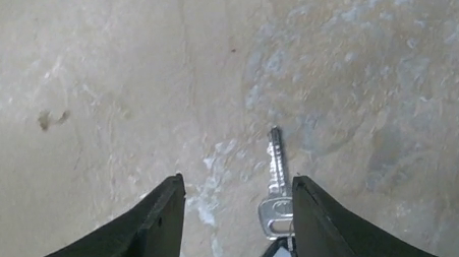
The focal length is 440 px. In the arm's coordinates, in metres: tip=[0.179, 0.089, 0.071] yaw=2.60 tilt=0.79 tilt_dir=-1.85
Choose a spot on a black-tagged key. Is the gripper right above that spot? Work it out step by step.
Black-tagged key: at (275, 198)
Spot straight below the gripper: (272, 156)
Gap right in the picture ~ 0.002 m
Gap up in the picture ~ -0.020 m
Picture right, in the arm's axes = (cos(yaw), sin(yaw)) = (cos(2.60), sin(2.60)) = (-0.857, 0.516)
Picture up, in the arm's axes = (-sin(yaw), cos(yaw)) = (-0.516, -0.857)
Move = gap right * picture right + gap up * picture up = 0.002 * (-0.857, 0.516) + (-0.020) * (-0.516, -0.857) = (0.009, 0.018) m
Goal = tip + move = (0.179, 0.089) + (0.009, 0.018) = (0.188, 0.107) m
Distance to move = sqrt(0.009**2 + 0.018**2) = 0.02012 m
Lined up (within 0.02 m)? 0.02012 >= 0.02, so no
